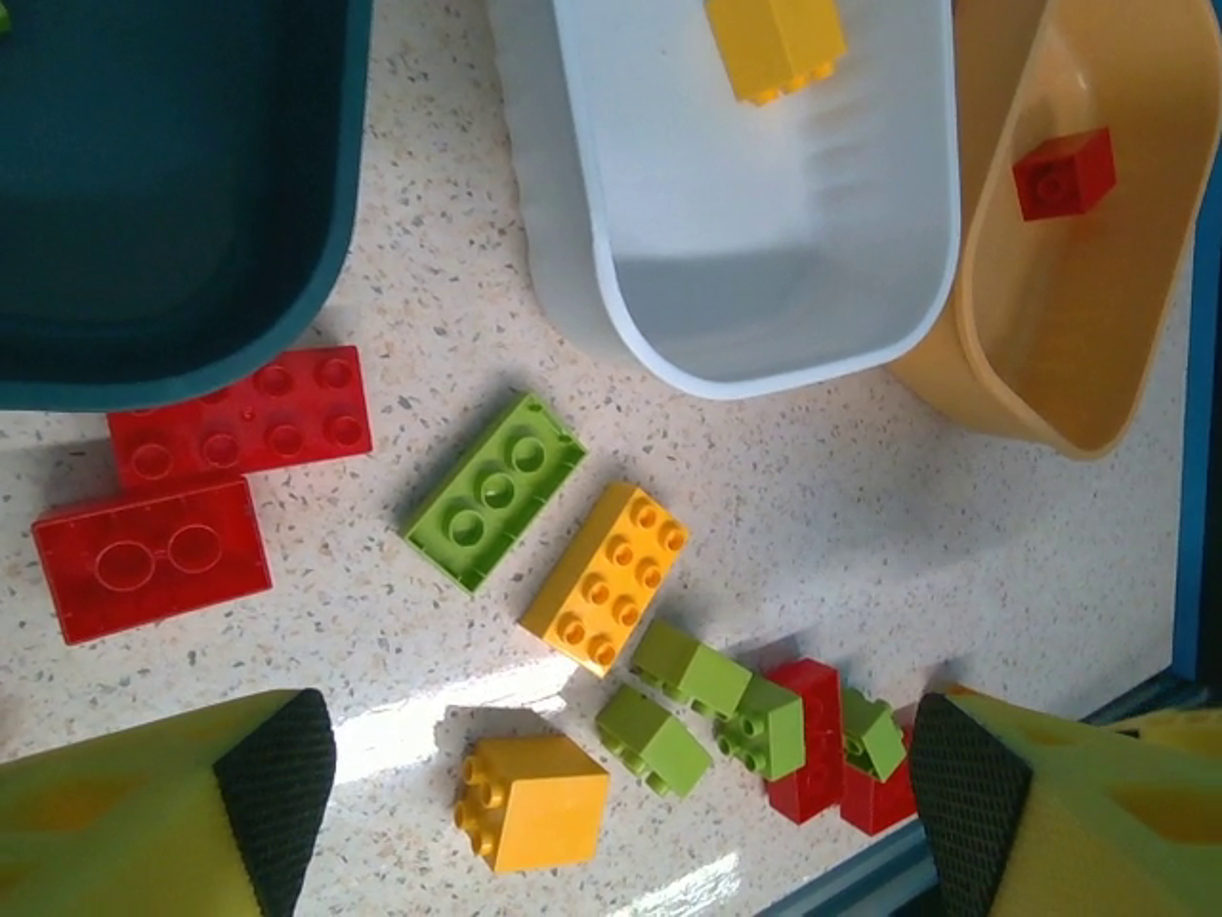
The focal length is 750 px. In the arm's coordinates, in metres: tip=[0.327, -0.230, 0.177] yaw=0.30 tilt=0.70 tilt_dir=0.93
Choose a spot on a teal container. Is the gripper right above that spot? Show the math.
Teal container: at (172, 191)
Where the gripper would land: (325, 531)
Gap right in the picture ≈ -0.037 m
Gap up in the picture ≈ 0.096 m
Picture right, in the arm's axes = (cos(yaw), sin(yaw)) = (cos(0.30), sin(0.30)) = (0.955, 0.296)
Picture up, in the arm's axes = (-sin(yaw), cos(yaw)) = (-0.296, 0.955)
Move = gap right * picture right + gap up * picture up = -0.037 * (0.955, 0.296) + 0.096 * (-0.296, 0.955) = (-0.064, 0.081) m
New position = tip + move = (0.327, -0.230) + (-0.064, 0.081) = (0.263, -0.149) m
Distance to move = sqrt((-0.064)^2 + 0.081^2) = 0.103 m
Lined up (within 0.02 m)? 0.103 >= 0.02, so no
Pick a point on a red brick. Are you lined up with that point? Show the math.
Red brick: at (1064, 172)
Where the gripper would land: (325, 531)
Gap right in the picture ≈ 0.358 m
Gap up in the picture ≈ 0.156 m
Picture right, in the arm's axes = (cos(yaw), sin(yaw)) = (cos(0.30), sin(0.30)) = (0.955, 0.296)
Picture up, in the arm's axes = (-sin(yaw), cos(yaw)) = (-0.296, 0.955)
Move = gap right * picture right + gap up * picture up = 0.358 * (0.955, 0.296) + 0.156 * (-0.296, 0.955) = (0.296, 0.255) m
New position = tip + move = (0.327, -0.230) + (0.296, 0.255) = (0.623, 0.025) m
Distance to move = sqrt(0.296^2 + 0.255^2) = 0.391 m
Lined up (within 0.02 m)? 0.391 >= 0.02, so no
